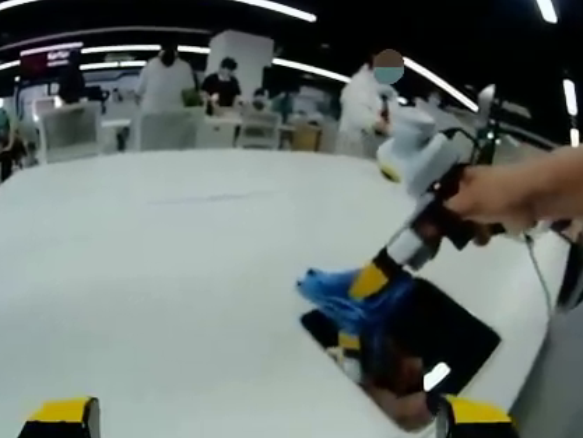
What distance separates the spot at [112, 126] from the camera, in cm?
Roughly 228.4 centimeters.
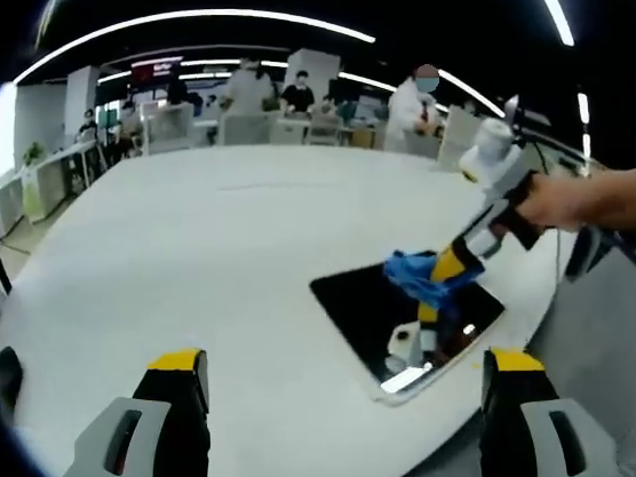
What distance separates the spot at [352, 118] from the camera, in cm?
Roughly 370.3 centimeters.
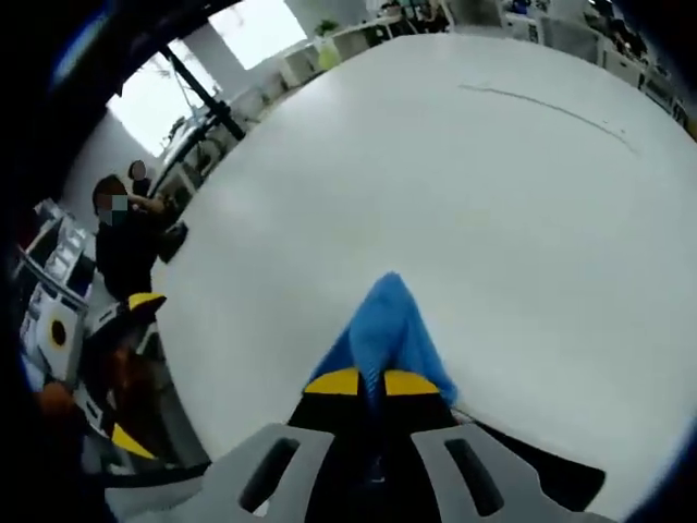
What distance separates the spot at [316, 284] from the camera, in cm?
Roughly 17.7 centimeters.
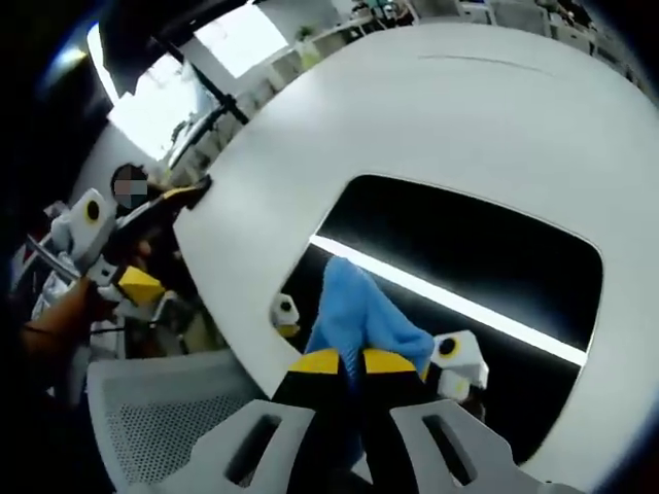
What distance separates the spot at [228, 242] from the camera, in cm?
Roughly 26.6 centimeters.
